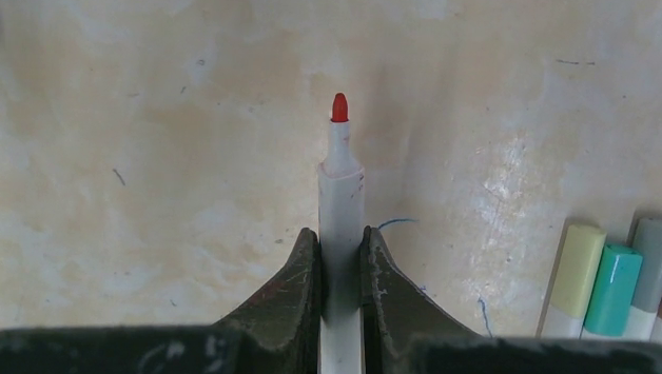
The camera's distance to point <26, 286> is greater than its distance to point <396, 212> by 34 millimeters.
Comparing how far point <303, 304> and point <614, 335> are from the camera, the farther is point <614, 335>.
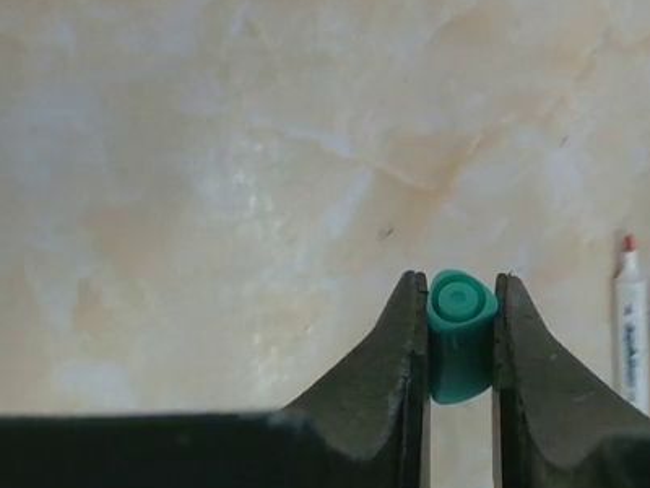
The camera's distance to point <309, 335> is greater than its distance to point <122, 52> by 44 millimeters.
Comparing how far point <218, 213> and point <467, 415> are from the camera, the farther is point <467, 415>.
